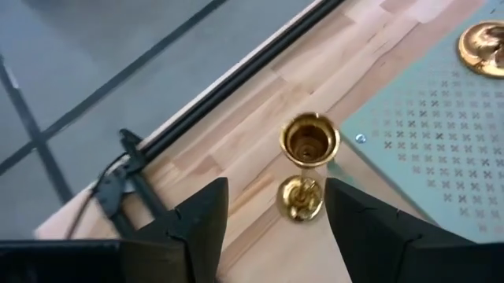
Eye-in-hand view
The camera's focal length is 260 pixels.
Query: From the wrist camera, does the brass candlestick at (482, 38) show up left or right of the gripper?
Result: Right.
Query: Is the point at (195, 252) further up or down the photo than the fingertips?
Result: Down.
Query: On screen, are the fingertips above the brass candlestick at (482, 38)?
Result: No.
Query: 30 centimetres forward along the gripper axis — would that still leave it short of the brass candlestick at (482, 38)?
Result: No.
